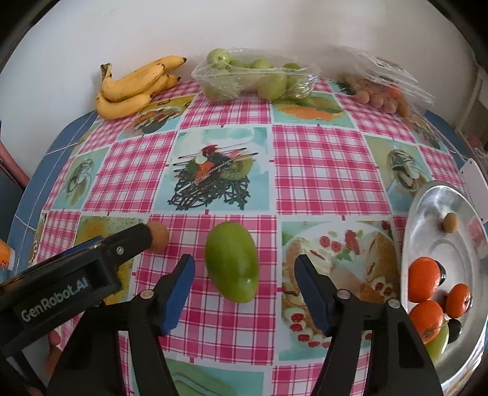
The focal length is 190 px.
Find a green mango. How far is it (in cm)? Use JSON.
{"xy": [232, 262], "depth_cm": 11.0}
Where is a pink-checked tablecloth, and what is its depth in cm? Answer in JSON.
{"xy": [320, 158], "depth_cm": 18.1}
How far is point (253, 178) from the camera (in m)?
0.17
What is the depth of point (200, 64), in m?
0.23
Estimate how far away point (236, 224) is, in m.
0.12
